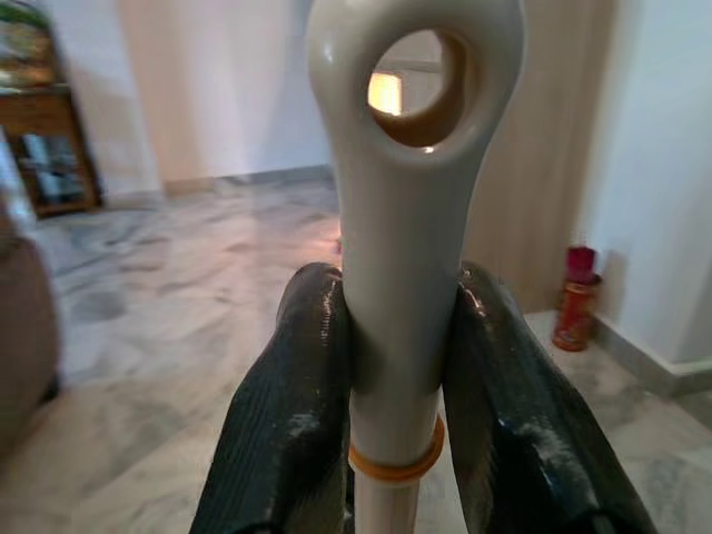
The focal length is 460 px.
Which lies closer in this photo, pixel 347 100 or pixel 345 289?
pixel 347 100

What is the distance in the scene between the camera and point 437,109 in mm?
72

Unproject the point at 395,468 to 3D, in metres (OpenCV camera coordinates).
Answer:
(0.008, 0.046, 0.102)

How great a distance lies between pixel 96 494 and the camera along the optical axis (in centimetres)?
95.4

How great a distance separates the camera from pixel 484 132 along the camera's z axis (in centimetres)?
6.5

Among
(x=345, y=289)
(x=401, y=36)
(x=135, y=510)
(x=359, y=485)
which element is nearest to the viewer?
(x=401, y=36)

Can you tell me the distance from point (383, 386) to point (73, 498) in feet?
3.77

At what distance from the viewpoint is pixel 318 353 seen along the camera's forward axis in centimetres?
6.5

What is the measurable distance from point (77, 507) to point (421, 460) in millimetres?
1116

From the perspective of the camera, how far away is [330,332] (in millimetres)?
70

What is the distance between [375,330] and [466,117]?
3.7cm

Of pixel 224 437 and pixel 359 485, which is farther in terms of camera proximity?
pixel 359 485

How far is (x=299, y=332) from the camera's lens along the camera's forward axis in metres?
0.07

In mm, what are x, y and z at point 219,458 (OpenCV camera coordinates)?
(-18, 25, 57)

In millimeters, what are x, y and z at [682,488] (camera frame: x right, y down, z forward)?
(667, 461, 924)

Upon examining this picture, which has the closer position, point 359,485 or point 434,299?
point 434,299

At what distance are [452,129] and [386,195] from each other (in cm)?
1.5

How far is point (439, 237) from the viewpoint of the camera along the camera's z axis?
2.67 inches

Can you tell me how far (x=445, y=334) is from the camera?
0.267 ft

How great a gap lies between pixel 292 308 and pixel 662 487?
1158 millimetres

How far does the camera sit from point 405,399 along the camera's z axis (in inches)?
3.44

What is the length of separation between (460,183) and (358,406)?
1.99 inches

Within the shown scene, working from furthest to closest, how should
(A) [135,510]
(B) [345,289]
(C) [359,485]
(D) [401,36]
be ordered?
(A) [135,510], (C) [359,485], (B) [345,289], (D) [401,36]
